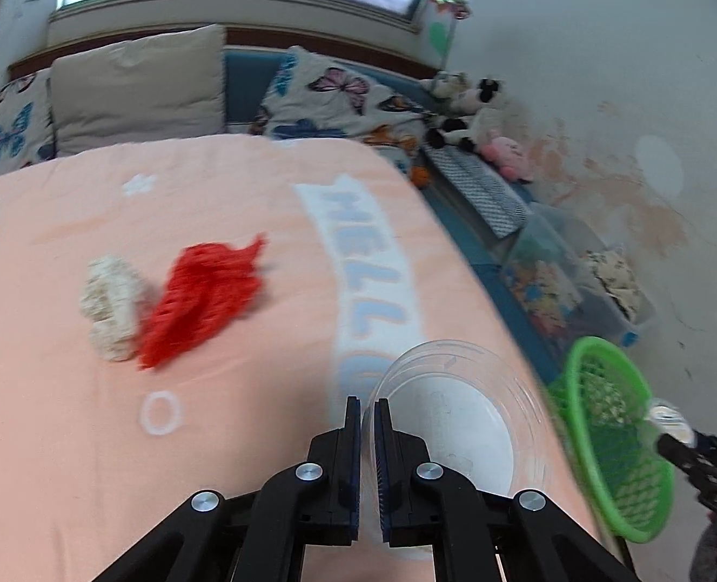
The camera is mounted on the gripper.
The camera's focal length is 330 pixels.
**Question:** What is the true 3D distance from the spot at pixel (x=146, y=291) to the spot at pixel (x=181, y=447)? A rough figure will do. Reply in plain English.
**Answer:** roughly 0.09 m

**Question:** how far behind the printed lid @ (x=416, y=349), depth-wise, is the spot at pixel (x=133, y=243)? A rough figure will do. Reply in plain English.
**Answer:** This image doesn't seem to have a printed lid in it.

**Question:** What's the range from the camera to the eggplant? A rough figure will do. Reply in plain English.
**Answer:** I'd need a view that shows the eggplant, and this one doesn't.

**Question:** Find a crumpled beige wad and give the pixel.
**Answer:** (x=113, y=308)

**Question:** The spot at pixel (x=286, y=70) closer than the spot at pixel (x=635, y=293)? (Y/N)
**Answer:** N.

